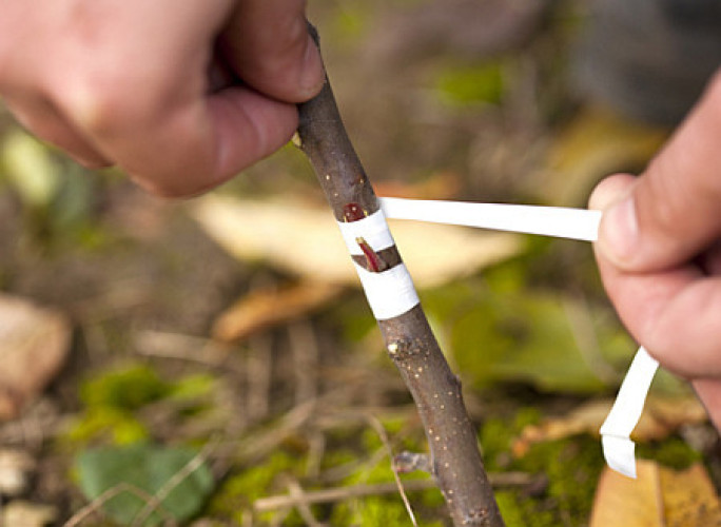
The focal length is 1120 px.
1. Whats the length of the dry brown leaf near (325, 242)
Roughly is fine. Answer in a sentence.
It measures roughly 90 millimeters.
